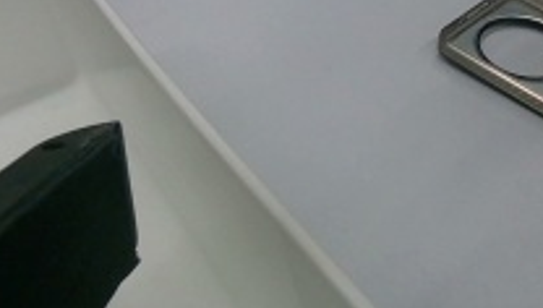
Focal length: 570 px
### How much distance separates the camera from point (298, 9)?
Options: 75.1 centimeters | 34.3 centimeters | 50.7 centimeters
34.3 centimeters

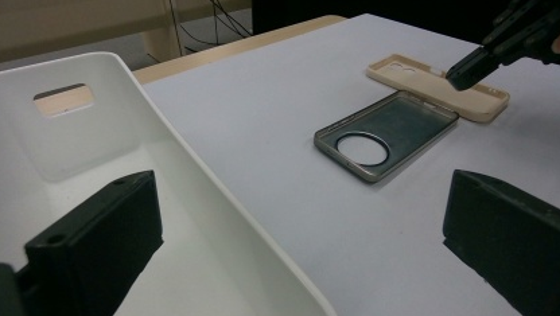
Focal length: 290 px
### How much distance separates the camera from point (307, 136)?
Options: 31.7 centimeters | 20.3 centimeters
31.7 centimeters

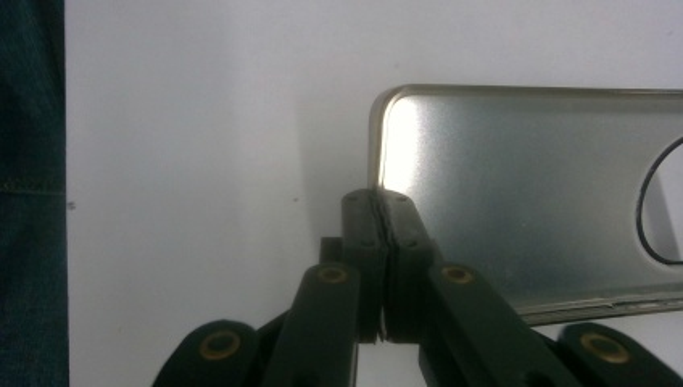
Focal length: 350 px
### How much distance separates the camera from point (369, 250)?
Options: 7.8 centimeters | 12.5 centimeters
7.8 centimeters

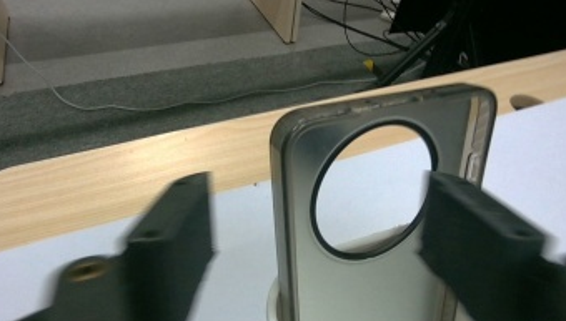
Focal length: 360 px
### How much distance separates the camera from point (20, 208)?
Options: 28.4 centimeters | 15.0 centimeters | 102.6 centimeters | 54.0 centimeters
28.4 centimeters

